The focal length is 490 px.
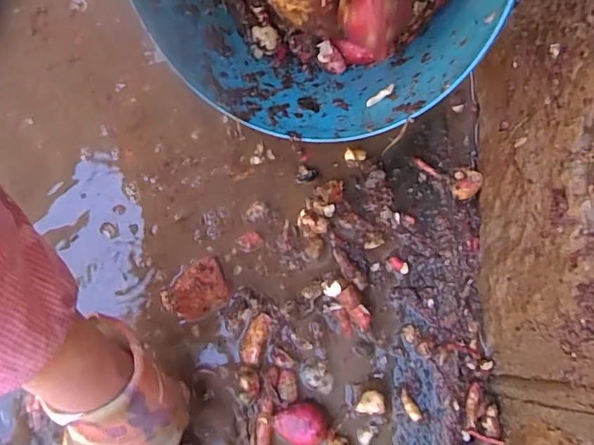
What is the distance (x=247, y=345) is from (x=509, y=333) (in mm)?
210

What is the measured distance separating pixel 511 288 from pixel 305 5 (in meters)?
0.264

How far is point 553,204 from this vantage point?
32.6 centimetres

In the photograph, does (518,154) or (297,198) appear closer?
(518,154)

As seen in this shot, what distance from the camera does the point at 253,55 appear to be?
415 millimetres

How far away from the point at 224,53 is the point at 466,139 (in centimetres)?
24.6

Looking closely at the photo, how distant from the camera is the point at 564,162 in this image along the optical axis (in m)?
0.325

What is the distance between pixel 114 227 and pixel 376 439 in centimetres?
29.4

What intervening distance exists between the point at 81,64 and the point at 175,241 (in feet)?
0.673

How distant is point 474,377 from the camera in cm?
42.6

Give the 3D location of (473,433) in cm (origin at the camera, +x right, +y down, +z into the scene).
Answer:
(14.9, 17.8, 41.6)

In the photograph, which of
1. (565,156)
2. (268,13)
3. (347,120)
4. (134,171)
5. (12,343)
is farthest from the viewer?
(134,171)

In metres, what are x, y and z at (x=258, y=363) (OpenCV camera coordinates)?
(-0.033, 0.121, 0.421)

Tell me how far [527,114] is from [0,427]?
501mm

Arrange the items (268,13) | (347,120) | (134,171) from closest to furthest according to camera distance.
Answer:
1. (347,120)
2. (268,13)
3. (134,171)

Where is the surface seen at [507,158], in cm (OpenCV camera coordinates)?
(17.1, -5.2, 39.9)

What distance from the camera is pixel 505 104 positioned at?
418 mm

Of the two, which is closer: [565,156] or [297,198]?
[565,156]

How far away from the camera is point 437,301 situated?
0.428 m

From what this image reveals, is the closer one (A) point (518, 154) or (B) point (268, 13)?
(A) point (518, 154)

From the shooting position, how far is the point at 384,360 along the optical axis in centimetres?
42.2

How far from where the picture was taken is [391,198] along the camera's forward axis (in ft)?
1.499

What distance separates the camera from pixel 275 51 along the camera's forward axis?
42.1cm
